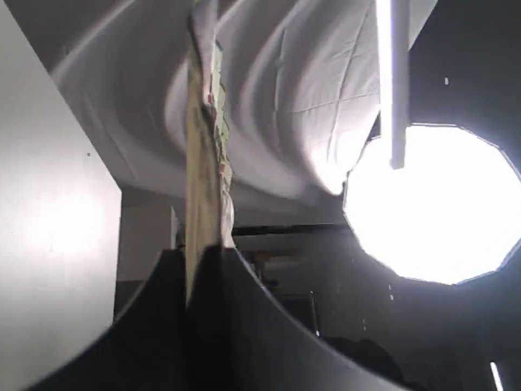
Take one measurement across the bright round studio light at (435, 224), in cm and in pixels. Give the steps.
Real span ~ 81.8 cm
Opposite edges: (435, 126), (435, 281)
Span in pixels = 281 - 126 = 155 px
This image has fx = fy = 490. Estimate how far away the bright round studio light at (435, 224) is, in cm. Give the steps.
Depth = focal length * real span / span in pixels = 490 * 81.8 / 155 = 258.6 cm
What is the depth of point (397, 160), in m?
0.355
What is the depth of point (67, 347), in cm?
59.8
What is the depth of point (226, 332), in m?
0.079
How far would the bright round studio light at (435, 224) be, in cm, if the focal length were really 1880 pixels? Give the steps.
Depth = focal length * real span / span in pixels = 1880 * 81.8 / 155 = 992.2 cm
